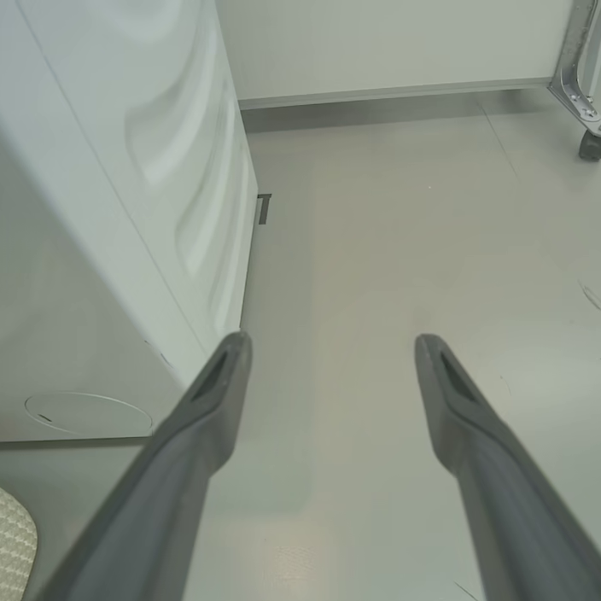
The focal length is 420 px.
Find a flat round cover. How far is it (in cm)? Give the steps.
Pixel: (89, 413)
Edge pixels: (27, 415), (149, 415)
Span in the image = 149 - 27 = 122 px
True span: about 11.8 cm
Distance from the camera = focal length * true span / span in the image = 420 * 11.8 / 122 = 40.6 cm
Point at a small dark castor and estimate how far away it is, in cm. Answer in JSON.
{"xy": [593, 147], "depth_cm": 73.9}
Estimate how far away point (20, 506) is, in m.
0.394
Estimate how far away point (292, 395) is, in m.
0.494
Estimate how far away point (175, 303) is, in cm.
34.3
